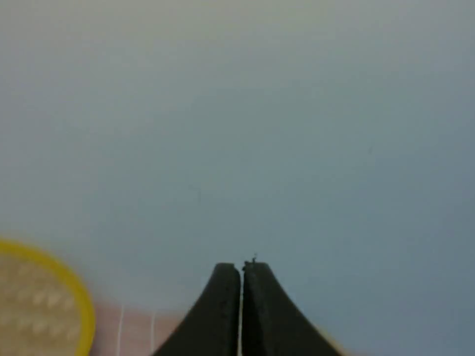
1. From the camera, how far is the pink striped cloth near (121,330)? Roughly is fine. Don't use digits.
Six hundred thirty-seven millimetres.
